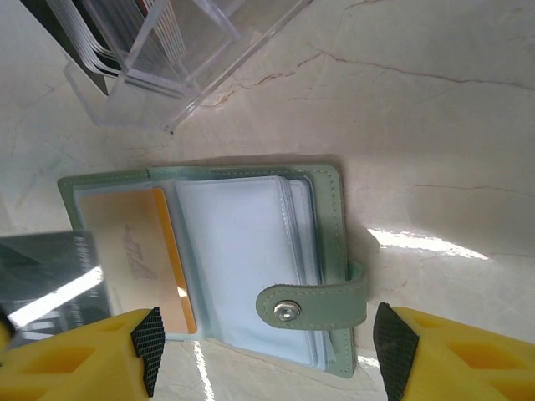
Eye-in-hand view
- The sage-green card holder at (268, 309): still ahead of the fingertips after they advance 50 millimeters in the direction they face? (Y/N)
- N
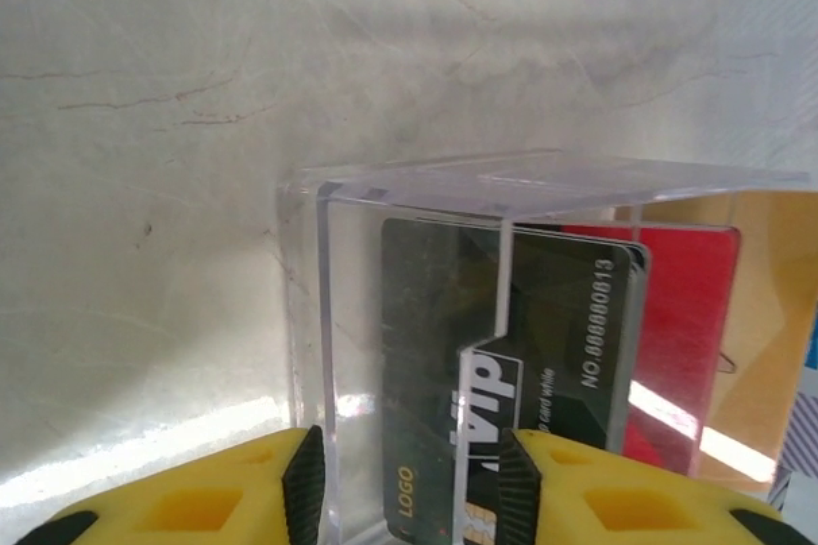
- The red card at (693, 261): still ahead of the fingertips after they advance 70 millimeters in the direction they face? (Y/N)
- N
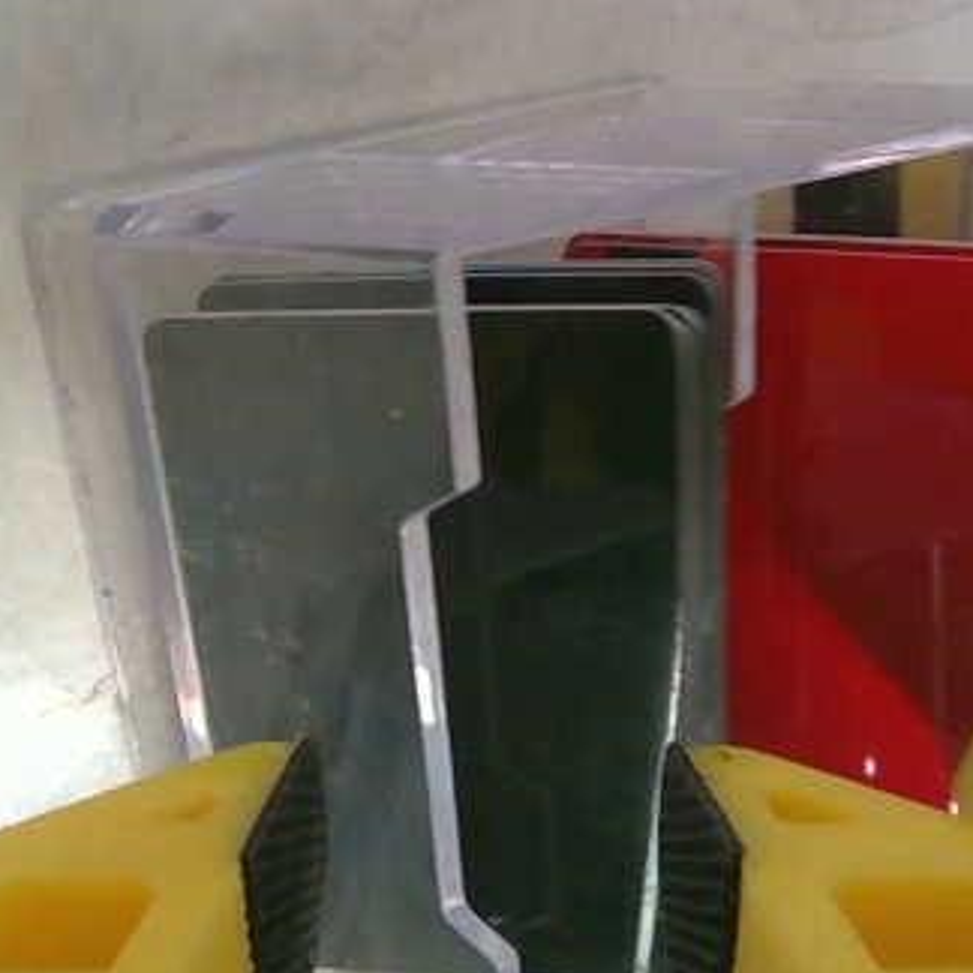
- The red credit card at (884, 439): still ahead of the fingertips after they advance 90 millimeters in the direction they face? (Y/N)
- N
